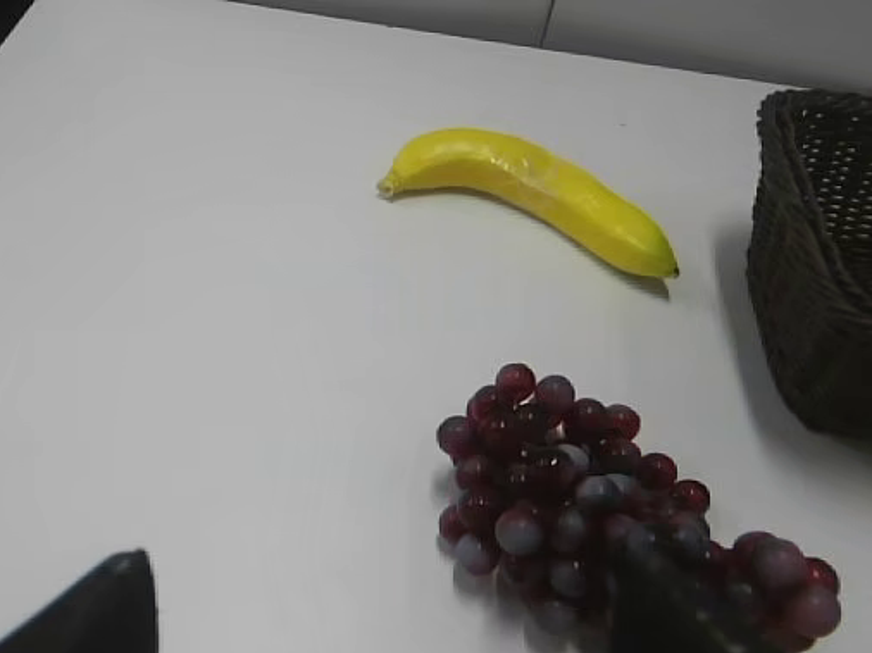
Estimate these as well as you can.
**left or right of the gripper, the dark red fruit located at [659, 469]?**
Right.

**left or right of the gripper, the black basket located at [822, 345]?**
Right.

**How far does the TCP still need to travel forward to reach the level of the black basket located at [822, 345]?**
~0.274 m.

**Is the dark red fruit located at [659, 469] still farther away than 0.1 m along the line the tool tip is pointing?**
Yes.

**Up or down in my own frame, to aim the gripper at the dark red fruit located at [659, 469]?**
Down.

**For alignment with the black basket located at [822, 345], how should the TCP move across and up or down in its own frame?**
Right 0.206 m, down 0.051 m.

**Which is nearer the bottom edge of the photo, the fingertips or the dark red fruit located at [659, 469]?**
The fingertips.

